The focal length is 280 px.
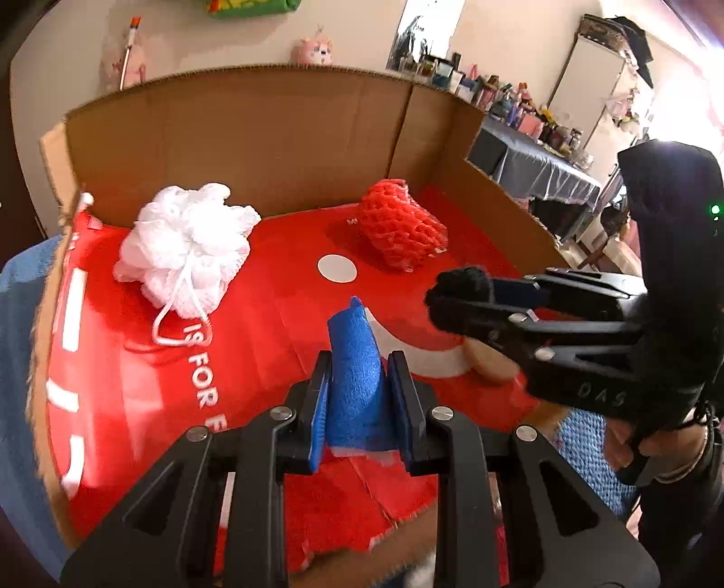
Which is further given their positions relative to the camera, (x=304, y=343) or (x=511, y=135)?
(x=511, y=135)

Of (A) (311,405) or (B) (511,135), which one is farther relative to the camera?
(B) (511,135)

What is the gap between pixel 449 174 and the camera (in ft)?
0.91

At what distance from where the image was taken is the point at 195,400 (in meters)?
0.13

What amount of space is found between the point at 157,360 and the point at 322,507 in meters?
0.13

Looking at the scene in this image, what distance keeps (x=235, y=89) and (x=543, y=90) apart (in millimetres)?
2106

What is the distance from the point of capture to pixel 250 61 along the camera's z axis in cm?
71.6

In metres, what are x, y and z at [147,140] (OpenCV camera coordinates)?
(-0.145, -0.102, 0.130)

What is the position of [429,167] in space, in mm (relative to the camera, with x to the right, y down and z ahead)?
(78, -135, 284)

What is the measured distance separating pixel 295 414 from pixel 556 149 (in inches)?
68.35

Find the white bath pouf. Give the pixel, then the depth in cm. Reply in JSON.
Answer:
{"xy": [190, 248], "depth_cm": 14.4}

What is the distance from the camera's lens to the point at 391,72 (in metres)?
0.97

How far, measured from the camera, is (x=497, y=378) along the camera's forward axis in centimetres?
17.8

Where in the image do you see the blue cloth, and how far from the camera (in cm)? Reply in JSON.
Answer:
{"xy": [355, 389], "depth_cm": 9.2}

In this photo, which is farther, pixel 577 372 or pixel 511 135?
pixel 511 135

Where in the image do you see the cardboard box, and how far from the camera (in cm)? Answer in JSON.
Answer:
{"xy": [280, 149], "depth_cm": 19.5}

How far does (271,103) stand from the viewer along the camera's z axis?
0.527ft

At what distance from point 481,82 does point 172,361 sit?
1.52 m

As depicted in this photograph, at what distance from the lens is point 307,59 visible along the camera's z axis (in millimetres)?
748

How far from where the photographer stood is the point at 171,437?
112mm
